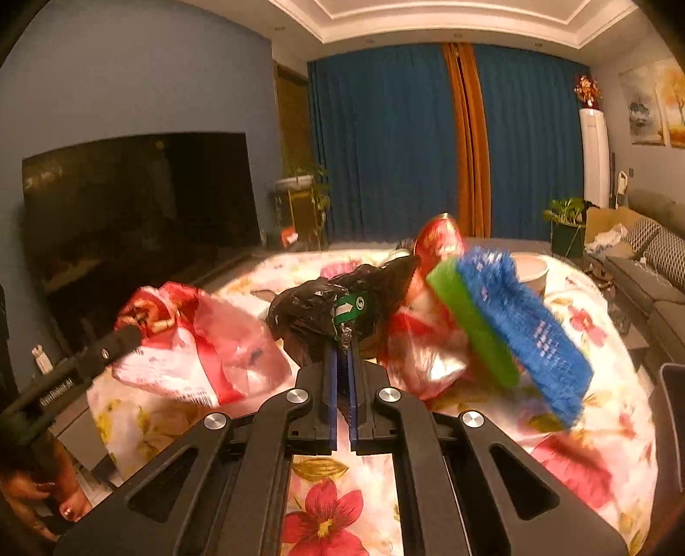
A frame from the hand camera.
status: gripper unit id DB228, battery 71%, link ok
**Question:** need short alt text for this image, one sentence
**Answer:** A robot gripper reaches over a floral-covered table strewn with plastic packaging in a living room.

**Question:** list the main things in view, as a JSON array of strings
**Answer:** ["gripper", "black plastic bag", "red and clear packaging", "blue and green cloth-like item", "table with floral cloth", "TV", "curtains", "sofa", "potted plant", "wall pictures"]

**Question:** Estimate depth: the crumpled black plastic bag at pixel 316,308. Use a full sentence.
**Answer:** By my estimate, the crumpled black plastic bag at pixel 316,308 is 0.12m from the camera.

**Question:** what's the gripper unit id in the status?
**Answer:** DB228

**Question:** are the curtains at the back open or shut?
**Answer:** shut

